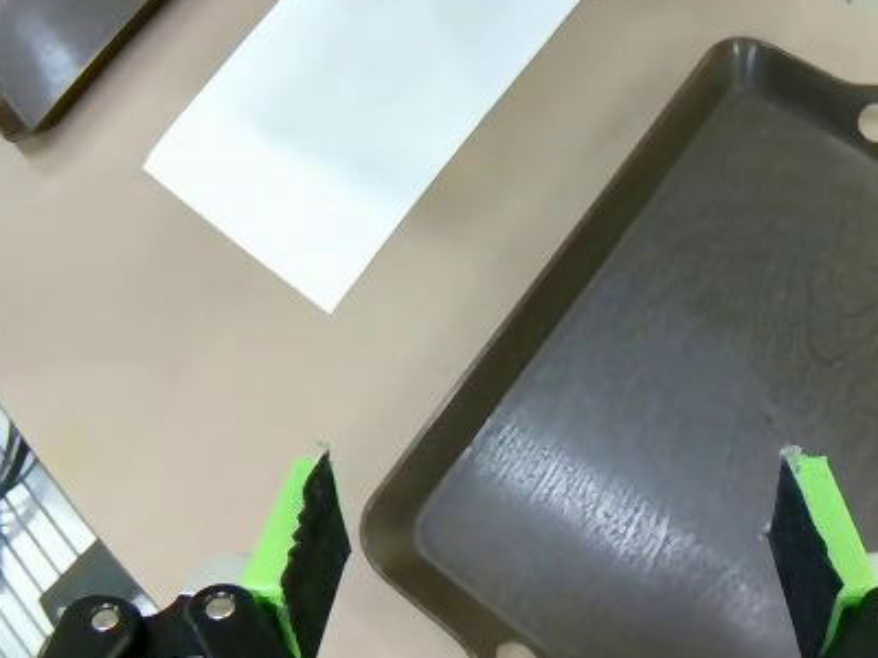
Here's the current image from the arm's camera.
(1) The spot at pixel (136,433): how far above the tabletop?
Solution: 0.000 meters
